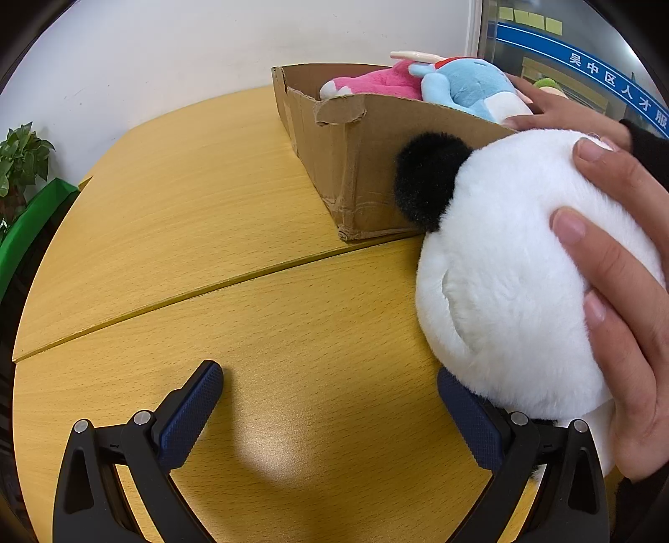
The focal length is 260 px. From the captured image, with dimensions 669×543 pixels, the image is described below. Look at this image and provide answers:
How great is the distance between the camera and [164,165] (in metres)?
0.25

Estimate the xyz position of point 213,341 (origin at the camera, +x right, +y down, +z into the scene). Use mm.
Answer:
(-58, 28, 115)

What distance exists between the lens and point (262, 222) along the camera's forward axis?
16.5 centimetres

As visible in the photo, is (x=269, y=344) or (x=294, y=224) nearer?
(x=269, y=344)

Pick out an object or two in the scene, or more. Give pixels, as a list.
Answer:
- white plush panda [514,267]
- cardboard box [368,167]
- green potted plant [21,167]
- blue plush [468,86]
- pink plush [376,84]

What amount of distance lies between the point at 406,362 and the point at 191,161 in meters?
0.30

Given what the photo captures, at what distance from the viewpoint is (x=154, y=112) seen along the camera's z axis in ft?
1.88

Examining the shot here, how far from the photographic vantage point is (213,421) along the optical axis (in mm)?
93

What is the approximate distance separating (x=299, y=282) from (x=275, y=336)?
0.109ft

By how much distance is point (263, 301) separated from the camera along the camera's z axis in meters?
0.13

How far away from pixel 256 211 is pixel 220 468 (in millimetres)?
160

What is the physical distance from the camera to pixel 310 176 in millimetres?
199

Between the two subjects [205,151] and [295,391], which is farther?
[205,151]

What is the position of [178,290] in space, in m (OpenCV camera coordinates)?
(-0.091, 0.003, 0.132)

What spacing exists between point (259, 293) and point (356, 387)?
0.07 m

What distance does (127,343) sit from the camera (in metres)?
0.11

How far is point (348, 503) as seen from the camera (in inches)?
2.91

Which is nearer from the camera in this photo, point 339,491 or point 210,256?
point 339,491
